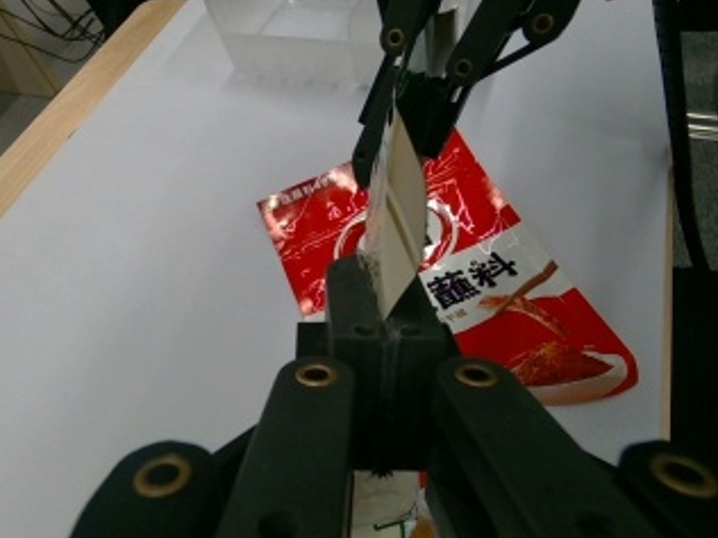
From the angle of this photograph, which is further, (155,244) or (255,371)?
(155,244)

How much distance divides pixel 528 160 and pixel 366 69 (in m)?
0.156

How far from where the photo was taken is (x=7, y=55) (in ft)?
4.547

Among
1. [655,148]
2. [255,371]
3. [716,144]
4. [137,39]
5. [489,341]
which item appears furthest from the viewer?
[716,144]

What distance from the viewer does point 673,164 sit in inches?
14.16

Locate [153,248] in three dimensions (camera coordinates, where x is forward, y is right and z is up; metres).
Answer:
(0.362, -0.156, 0.016)

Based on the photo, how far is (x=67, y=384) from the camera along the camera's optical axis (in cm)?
30.7

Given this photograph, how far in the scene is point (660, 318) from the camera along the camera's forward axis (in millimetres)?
299

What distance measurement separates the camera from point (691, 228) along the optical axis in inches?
15.77

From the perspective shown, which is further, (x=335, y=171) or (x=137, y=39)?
(x=137, y=39)

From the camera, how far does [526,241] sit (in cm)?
32.6

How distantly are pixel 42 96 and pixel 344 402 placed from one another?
73.63 inches

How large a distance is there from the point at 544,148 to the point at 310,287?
0.202 m

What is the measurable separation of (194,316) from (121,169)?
0.175m

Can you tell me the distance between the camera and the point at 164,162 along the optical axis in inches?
16.19

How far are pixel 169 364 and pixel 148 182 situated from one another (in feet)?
0.559

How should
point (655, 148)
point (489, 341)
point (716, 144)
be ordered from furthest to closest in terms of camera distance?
point (716, 144)
point (655, 148)
point (489, 341)

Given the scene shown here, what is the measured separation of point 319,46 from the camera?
412 millimetres

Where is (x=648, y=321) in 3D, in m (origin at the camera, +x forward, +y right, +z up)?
(0.298, 0.166, -0.030)

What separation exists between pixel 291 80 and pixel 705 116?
1.179m

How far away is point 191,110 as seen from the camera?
0.445 meters

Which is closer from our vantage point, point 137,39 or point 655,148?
point 655,148

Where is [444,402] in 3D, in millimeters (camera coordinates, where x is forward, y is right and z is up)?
(72, 12, -19)
